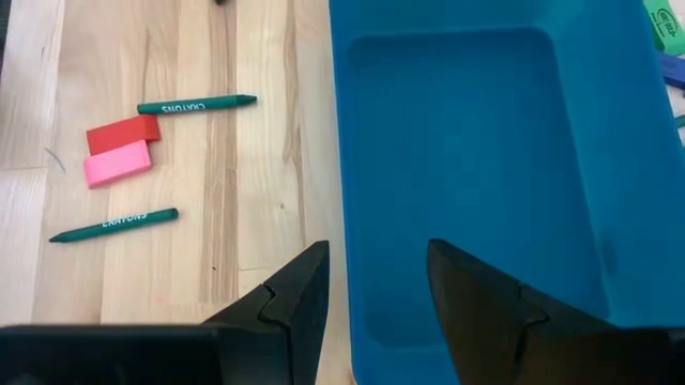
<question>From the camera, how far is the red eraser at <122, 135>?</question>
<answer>25.0 cm</answer>
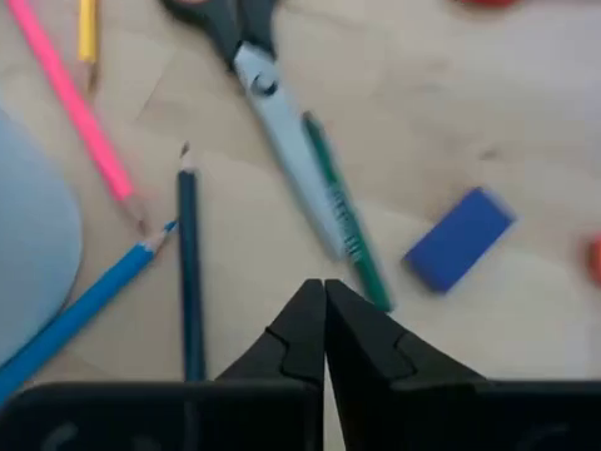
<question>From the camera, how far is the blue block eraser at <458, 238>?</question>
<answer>15.7 cm</answer>
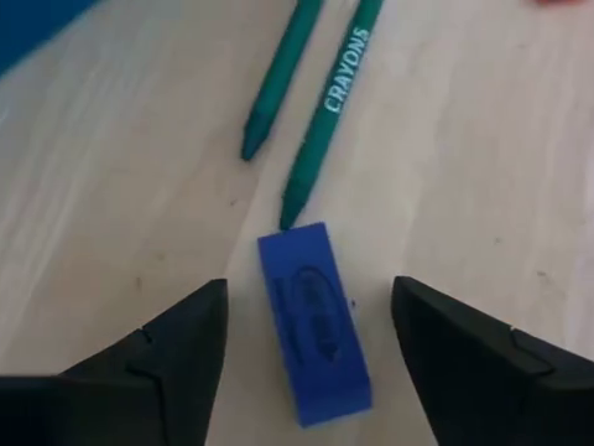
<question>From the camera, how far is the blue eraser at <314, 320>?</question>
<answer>10.5 cm</answer>
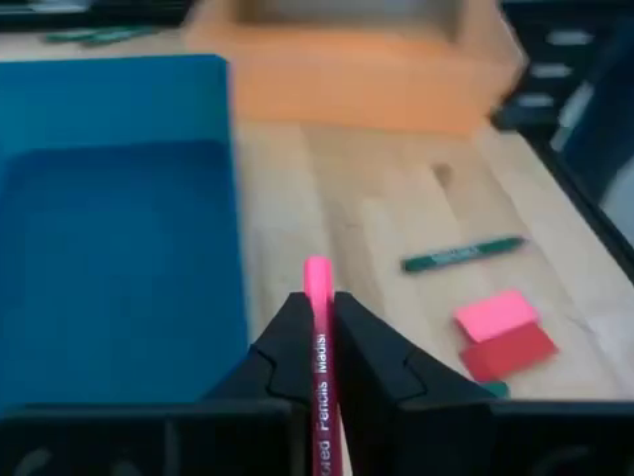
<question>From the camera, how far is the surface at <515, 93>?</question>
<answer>39.4 cm</answer>
